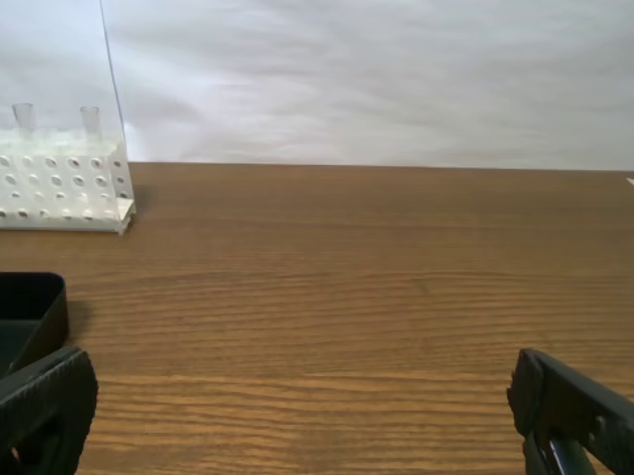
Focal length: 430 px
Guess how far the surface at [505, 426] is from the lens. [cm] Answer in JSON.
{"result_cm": 28}
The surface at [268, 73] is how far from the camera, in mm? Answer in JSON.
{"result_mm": 562}
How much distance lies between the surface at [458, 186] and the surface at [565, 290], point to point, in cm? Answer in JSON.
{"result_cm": 22}
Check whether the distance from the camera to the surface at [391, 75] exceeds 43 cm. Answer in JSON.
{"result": true}
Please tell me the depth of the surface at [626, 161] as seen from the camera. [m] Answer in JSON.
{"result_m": 0.66}
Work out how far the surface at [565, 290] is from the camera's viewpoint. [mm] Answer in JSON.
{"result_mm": 411}
